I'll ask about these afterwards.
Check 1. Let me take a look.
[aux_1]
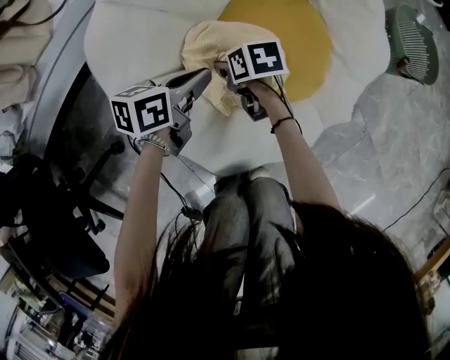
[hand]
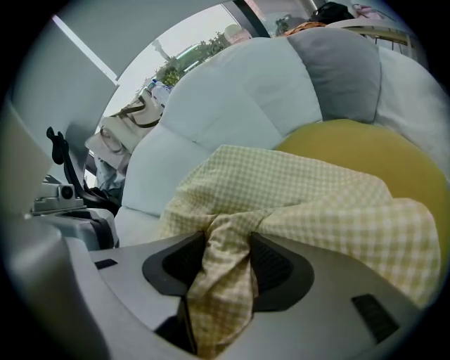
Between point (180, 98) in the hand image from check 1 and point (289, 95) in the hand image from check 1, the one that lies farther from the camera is point (180, 98) in the hand image from check 1.
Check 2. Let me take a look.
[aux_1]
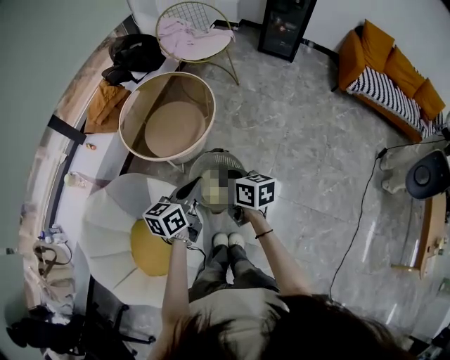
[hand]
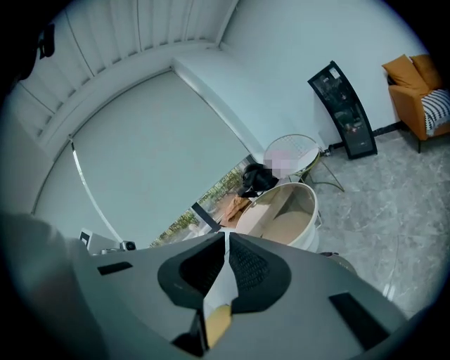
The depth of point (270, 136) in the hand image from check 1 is 232 mm.
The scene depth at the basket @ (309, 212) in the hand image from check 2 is 675 mm.
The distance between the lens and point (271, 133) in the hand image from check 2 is 1227 mm.
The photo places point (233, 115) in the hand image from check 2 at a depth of 1121 mm.
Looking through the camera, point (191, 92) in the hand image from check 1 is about 235 mm away.
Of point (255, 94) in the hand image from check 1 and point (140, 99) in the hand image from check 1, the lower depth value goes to point (255, 94) in the hand image from check 1.
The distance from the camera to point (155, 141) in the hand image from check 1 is 237 mm.
